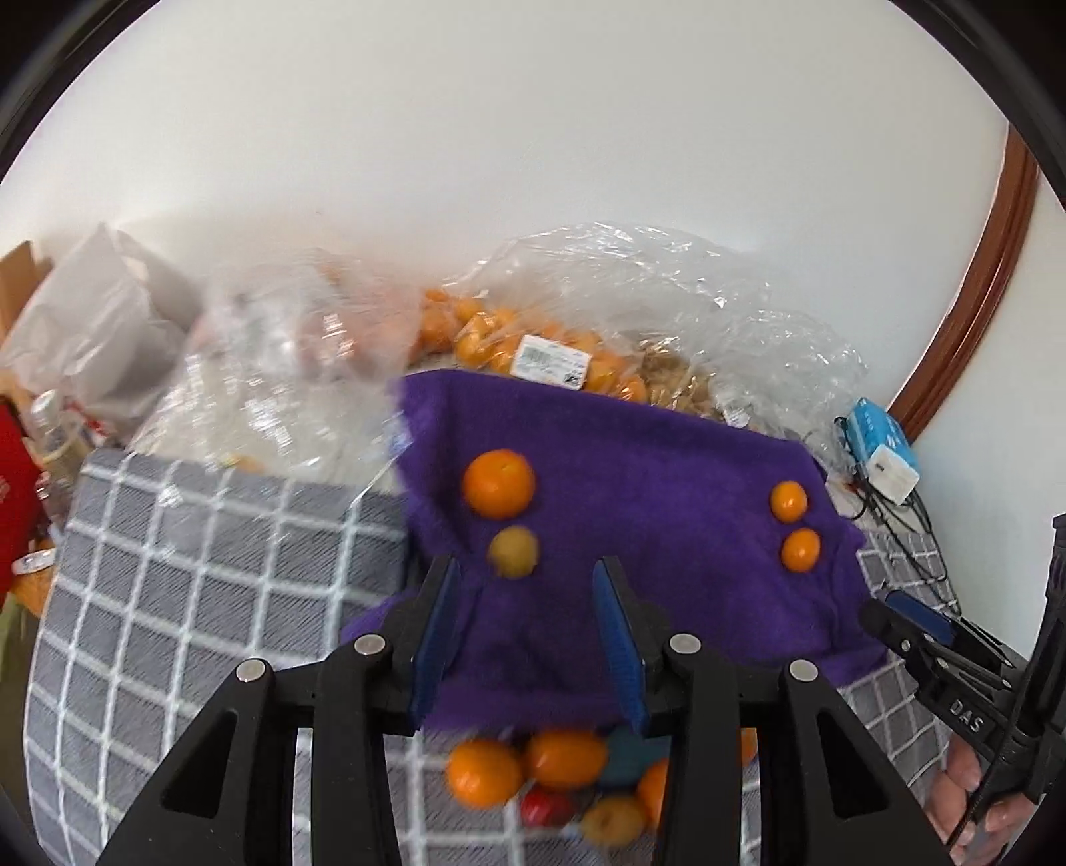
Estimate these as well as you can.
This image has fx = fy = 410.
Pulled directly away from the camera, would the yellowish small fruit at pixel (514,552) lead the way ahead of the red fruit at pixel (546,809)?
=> Yes.
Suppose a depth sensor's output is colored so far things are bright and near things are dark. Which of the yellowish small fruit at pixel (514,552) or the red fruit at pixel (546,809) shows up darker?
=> The red fruit.
